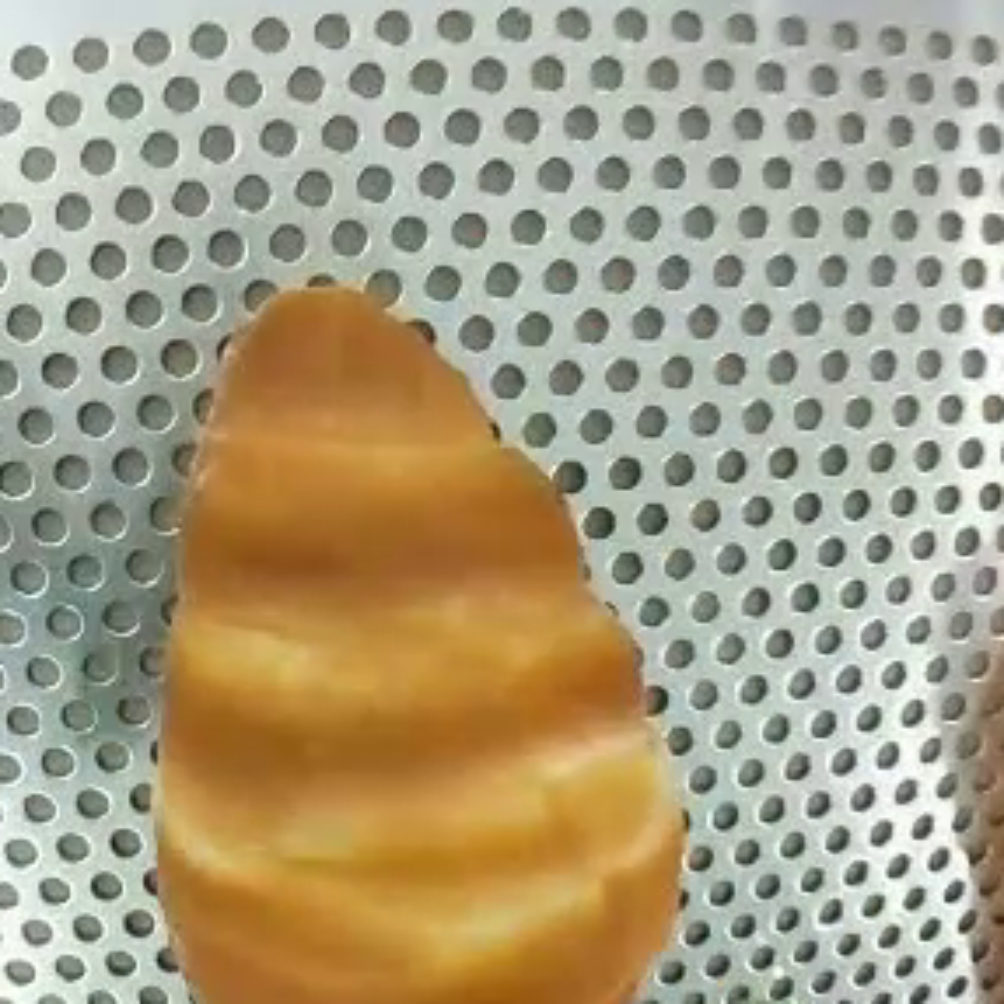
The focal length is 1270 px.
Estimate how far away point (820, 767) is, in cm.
19.4
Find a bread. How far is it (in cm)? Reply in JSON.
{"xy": [418, 816], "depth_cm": 14.2}
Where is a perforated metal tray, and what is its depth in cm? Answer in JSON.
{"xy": [837, 197], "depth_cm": 16.5}
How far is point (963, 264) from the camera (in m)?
0.172
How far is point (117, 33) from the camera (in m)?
0.150
